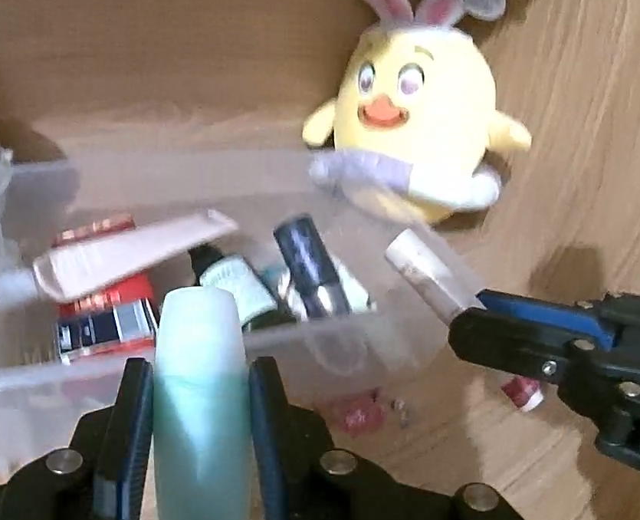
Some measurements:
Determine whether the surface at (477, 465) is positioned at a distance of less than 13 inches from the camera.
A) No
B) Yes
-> B
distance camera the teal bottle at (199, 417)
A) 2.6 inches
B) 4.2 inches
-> B
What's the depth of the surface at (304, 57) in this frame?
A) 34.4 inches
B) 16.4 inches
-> B
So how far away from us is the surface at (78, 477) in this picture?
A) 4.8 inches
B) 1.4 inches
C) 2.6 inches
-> C
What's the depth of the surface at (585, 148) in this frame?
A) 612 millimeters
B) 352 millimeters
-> B
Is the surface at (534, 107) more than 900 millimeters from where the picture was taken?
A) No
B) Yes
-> A
